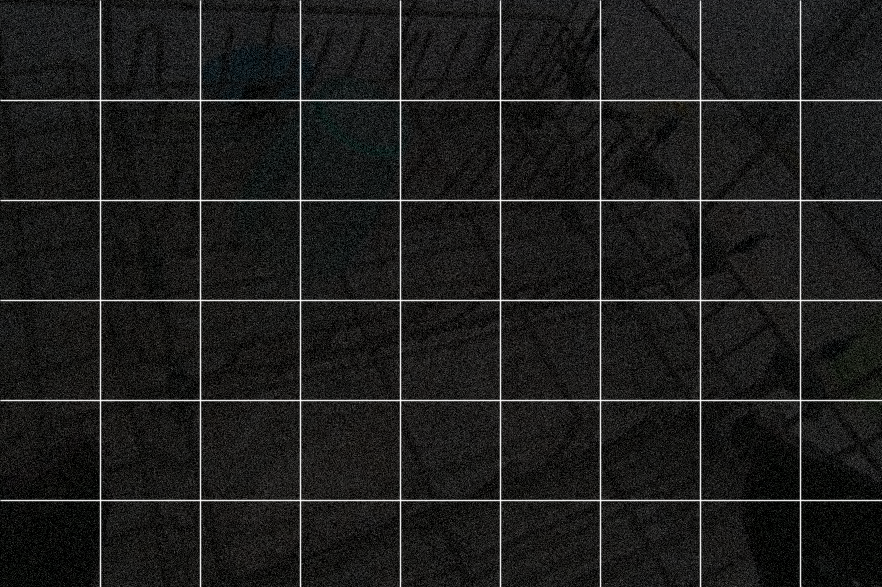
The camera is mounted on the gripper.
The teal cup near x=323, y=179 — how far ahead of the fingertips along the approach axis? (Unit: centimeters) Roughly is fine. About 24 centimeters
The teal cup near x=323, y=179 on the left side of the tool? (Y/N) Y
